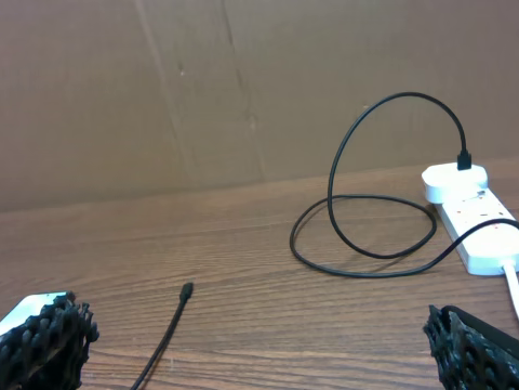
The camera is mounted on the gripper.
Please estimate the fingertips' distance from the white plug adapter. Report lengths in millimeters. Roughly is fine. Format: JSON
Answer: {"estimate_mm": 384}
